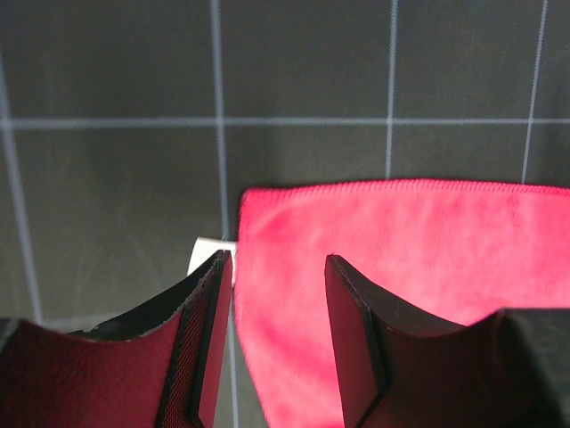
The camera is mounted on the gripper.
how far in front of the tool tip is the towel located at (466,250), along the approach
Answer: 56 mm
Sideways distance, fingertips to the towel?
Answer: Right by 132 mm
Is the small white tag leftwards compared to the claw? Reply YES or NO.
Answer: YES
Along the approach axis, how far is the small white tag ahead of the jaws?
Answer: 36 mm
